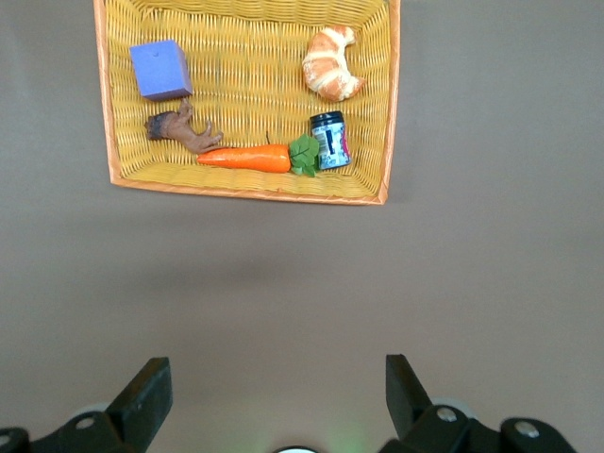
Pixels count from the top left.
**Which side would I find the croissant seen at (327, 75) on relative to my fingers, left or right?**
Right.

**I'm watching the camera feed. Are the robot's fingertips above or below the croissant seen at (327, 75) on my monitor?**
Below.

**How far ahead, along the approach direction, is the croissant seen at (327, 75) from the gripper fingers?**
36.8 centimeters.

